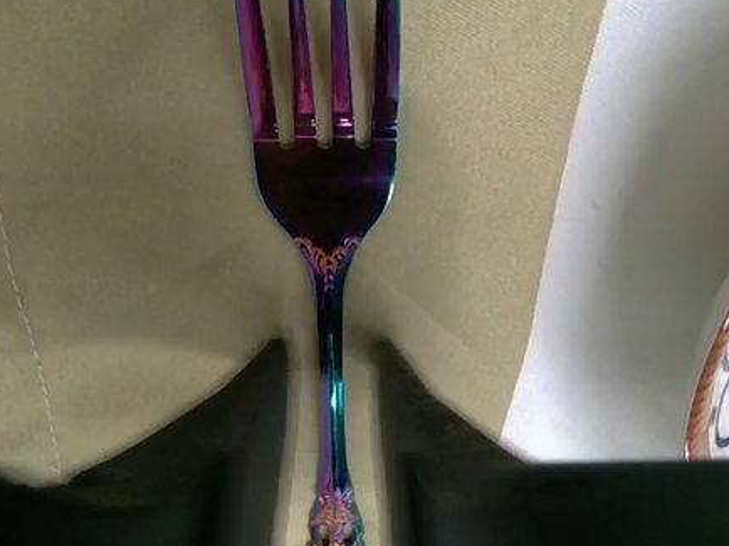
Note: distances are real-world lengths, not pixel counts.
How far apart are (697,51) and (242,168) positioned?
0.082 meters

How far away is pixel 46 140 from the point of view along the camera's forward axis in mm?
113

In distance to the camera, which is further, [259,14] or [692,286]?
[692,286]

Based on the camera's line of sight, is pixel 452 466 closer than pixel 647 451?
Yes

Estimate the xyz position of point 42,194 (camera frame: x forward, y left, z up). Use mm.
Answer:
(119, 59, 14)

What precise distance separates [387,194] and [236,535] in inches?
2.53

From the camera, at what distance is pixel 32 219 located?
121 mm

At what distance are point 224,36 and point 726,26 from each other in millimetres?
85

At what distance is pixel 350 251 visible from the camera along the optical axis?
0.415ft

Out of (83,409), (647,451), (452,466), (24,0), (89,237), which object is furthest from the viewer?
(647,451)

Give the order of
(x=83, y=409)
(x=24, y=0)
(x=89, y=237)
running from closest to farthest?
(x=24, y=0)
(x=89, y=237)
(x=83, y=409)

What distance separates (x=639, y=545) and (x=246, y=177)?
0.100 metres

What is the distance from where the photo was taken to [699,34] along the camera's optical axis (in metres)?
0.112

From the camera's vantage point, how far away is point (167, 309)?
0.135 metres

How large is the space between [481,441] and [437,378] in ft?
0.208

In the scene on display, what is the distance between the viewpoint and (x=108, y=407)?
0.149m

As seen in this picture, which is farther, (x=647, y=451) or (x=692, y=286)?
(x=647, y=451)

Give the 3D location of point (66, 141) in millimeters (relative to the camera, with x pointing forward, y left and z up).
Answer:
(114, 52, 23)

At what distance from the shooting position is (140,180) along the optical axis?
4.68 inches

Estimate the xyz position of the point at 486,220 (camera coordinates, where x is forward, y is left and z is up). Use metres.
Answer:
(0.129, -0.024, 0.010)

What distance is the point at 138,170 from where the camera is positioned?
118 millimetres

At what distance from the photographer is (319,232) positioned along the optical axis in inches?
4.88

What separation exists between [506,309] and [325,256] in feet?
0.139
